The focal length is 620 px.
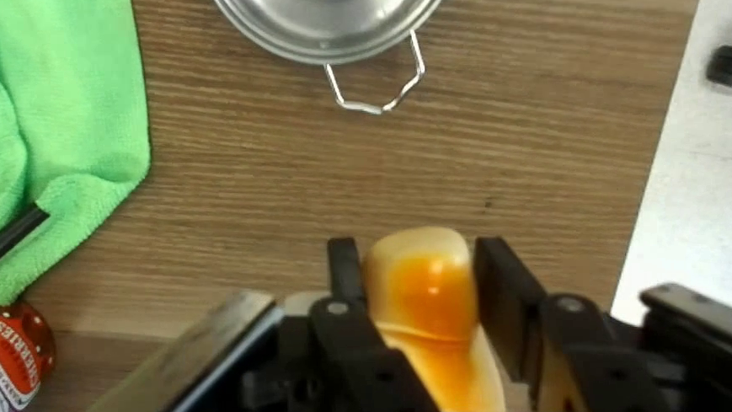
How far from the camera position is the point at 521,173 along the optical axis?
0.286 m

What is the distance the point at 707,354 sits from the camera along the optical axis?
0.115 m

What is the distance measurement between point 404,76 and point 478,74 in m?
0.031

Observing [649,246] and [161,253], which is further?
[649,246]

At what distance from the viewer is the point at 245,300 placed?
124 millimetres

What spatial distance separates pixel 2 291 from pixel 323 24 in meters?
0.190

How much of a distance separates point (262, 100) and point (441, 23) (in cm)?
8.3

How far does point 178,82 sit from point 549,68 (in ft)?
0.527

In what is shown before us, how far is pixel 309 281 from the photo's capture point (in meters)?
0.300

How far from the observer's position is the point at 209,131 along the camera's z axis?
275 millimetres

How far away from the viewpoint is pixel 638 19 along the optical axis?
26.7 cm

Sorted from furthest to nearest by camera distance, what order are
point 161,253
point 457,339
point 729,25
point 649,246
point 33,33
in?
1. point 649,246
2. point 729,25
3. point 161,253
4. point 33,33
5. point 457,339

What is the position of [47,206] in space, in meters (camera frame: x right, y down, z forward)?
(-0.141, 0.000, 0.264)

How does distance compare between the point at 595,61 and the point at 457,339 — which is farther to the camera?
the point at 595,61

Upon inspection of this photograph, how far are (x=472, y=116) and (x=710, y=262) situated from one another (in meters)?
1.146

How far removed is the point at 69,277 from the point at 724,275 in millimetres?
1270

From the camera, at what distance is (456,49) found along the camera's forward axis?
267 mm

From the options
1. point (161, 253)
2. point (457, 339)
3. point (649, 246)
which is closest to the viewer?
point (457, 339)

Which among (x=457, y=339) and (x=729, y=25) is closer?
(x=457, y=339)

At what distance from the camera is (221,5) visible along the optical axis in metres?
0.230

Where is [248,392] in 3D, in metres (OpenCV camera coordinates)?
(-0.020, 0.032, 0.104)

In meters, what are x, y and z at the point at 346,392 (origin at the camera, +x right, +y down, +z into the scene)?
(-0.003, 0.030, 0.101)

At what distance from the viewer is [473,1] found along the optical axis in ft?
0.858
